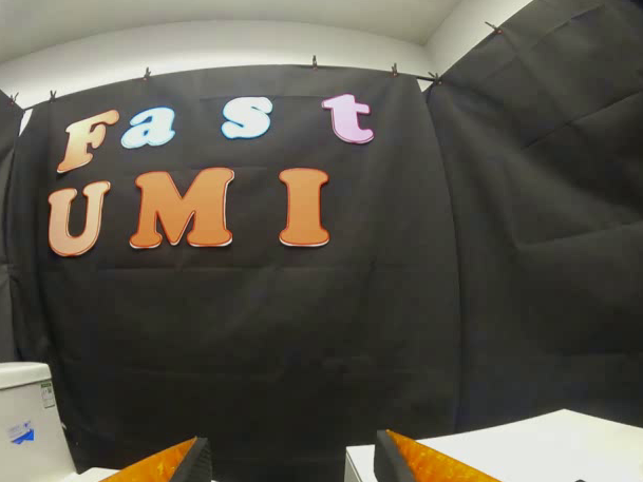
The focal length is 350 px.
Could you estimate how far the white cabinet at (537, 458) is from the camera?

~0.38 m

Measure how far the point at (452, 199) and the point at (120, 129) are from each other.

~1.52 m

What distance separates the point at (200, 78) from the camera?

~1.48 m

